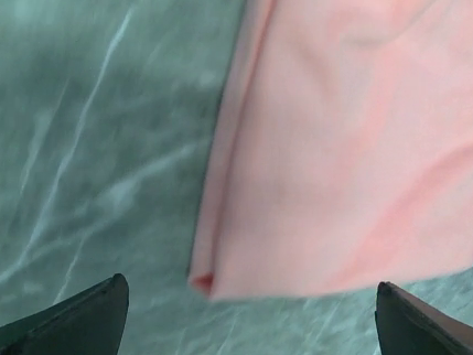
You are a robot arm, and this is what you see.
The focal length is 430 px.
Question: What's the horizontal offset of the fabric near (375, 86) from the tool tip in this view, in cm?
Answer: Close to 6.3 cm to the right.

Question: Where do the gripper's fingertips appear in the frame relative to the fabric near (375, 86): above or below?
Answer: The gripper's fingertips appear below the fabric near (375, 86) in the frame.

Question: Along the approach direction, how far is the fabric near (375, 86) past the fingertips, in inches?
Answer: About 5.3 in along the axis.

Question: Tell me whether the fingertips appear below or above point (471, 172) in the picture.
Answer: In the picture, the fingertips are below point (471, 172).

